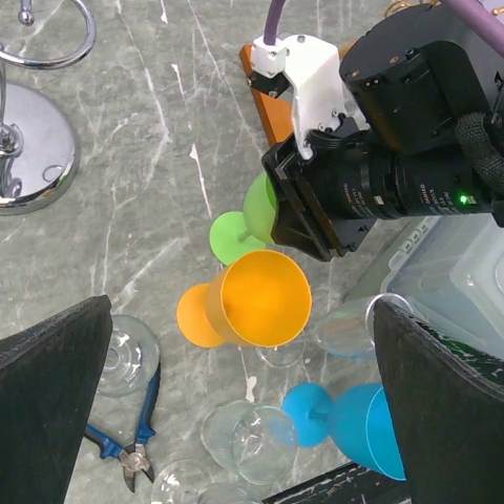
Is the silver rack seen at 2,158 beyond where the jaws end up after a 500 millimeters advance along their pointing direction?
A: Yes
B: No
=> B
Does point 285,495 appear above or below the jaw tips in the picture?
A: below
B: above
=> A
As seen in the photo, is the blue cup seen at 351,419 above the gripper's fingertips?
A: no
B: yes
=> A
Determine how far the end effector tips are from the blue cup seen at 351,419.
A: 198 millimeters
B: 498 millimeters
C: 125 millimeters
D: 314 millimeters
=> D
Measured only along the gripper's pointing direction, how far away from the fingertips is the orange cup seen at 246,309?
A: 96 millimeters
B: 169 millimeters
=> B
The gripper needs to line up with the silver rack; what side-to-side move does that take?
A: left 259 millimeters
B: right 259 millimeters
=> A
